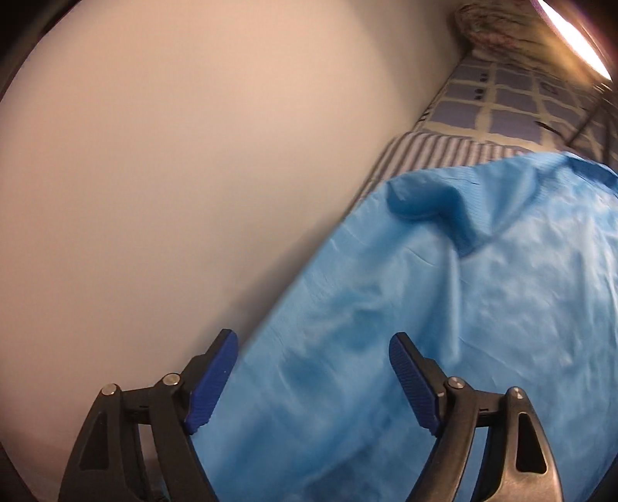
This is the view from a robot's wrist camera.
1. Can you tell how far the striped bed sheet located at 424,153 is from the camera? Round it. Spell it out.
fourteen inches
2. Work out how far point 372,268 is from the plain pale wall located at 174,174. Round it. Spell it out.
ten inches
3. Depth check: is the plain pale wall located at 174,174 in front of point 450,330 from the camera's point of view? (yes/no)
no
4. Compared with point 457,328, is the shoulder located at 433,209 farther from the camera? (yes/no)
yes
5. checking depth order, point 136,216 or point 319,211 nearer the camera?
point 136,216
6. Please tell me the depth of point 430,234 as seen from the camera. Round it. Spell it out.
ten inches
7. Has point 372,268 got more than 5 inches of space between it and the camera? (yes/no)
yes
